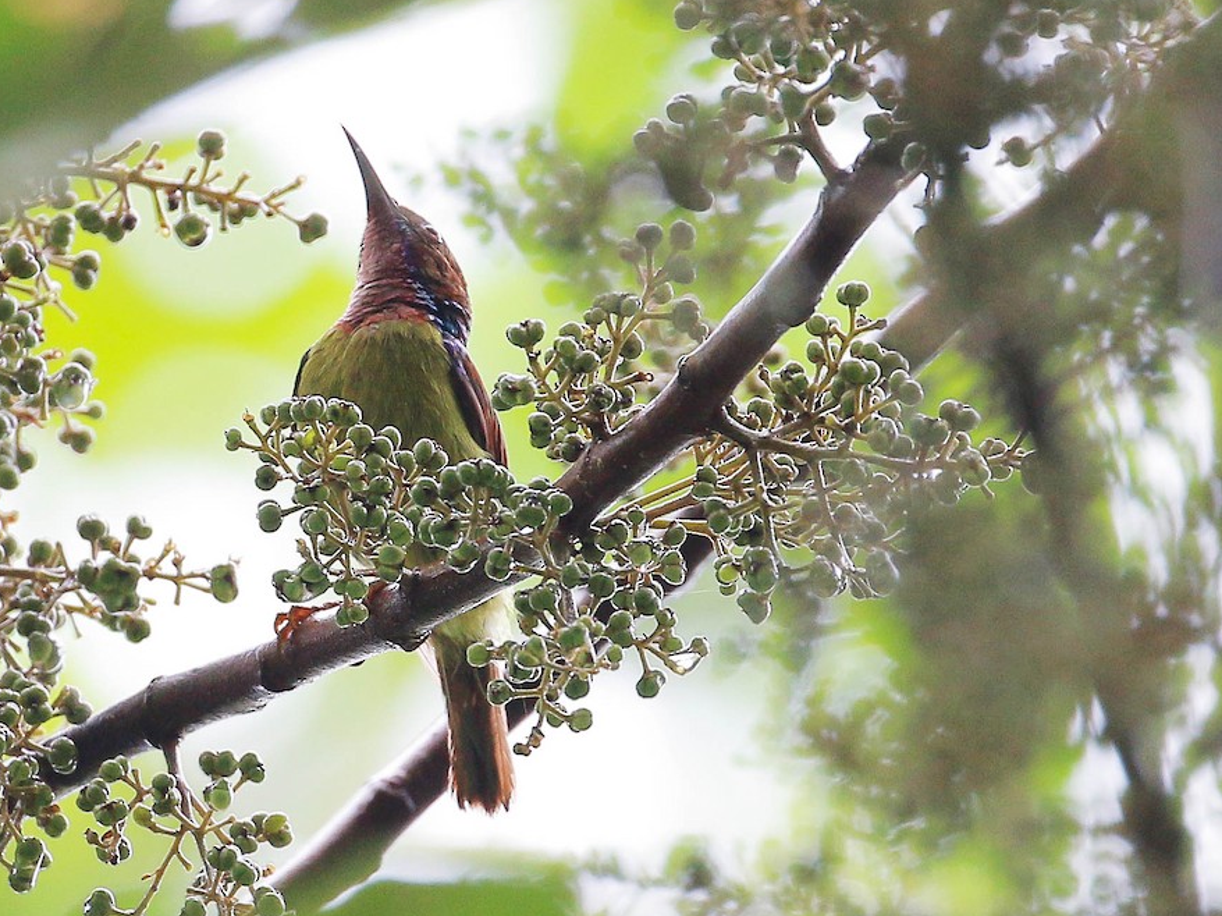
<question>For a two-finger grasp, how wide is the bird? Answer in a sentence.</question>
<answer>That'd be about 0.040 m.</answer>
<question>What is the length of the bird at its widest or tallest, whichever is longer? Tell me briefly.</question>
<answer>Around 0.136 m long.</answer>
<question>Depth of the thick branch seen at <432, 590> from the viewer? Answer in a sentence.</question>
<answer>That's 0.321 m.</answer>
